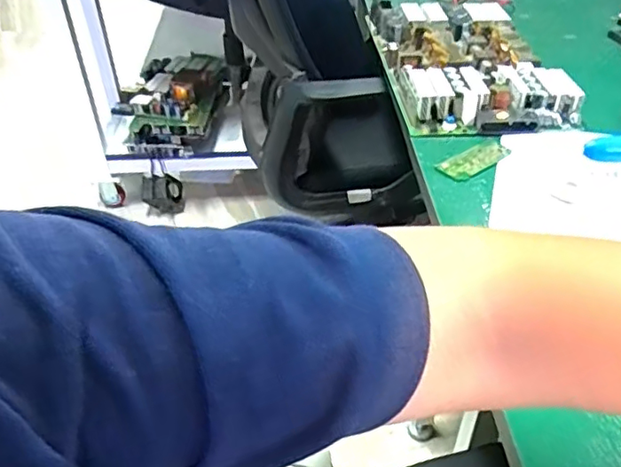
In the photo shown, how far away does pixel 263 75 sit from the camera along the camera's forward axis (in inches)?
56.84

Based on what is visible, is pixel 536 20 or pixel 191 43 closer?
pixel 536 20

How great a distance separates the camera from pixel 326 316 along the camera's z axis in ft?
0.657

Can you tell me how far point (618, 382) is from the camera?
0.237 m

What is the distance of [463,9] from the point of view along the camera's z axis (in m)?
0.871

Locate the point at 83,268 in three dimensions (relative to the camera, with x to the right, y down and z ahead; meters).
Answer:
(-0.068, 0.011, 0.186)

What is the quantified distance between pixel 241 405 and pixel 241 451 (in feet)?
0.095

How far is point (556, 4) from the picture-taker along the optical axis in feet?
3.301

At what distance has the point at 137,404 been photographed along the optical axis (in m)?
0.185

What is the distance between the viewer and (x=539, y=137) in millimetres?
627

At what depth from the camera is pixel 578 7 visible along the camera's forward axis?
3.295 ft

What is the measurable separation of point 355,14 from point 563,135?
3.063 feet

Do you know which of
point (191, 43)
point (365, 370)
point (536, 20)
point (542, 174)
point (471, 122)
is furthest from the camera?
point (191, 43)

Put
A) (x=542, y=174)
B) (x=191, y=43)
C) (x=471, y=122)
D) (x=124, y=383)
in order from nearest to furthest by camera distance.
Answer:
(x=124, y=383) < (x=542, y=174) < (x=471, y=122) < (x=191, y=43)

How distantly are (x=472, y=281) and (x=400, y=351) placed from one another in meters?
0.042

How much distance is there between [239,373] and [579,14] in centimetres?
100.0

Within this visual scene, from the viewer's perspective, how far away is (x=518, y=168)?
580mm

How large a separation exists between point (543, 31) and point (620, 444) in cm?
74.7

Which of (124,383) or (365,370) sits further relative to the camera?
(365,370)

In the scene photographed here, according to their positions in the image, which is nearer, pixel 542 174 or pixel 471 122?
pixel 542 174

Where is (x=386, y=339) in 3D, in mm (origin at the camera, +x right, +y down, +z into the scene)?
(28, 38, 208)

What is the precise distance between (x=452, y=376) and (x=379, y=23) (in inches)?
28.49

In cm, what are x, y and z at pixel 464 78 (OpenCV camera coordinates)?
(17.8, -17.6, 66.8)
